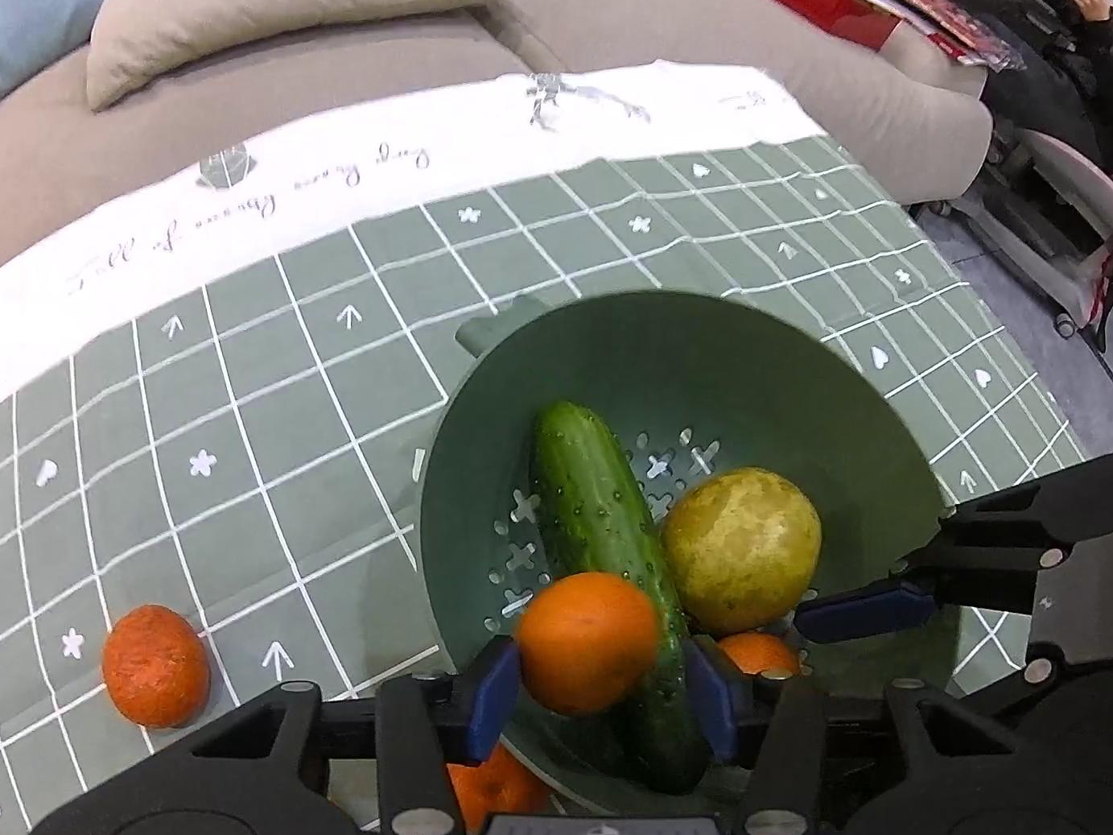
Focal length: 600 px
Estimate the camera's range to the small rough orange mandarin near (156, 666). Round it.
17 cm
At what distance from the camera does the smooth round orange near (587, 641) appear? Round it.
15 cm
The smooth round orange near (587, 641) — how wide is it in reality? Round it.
4 cm
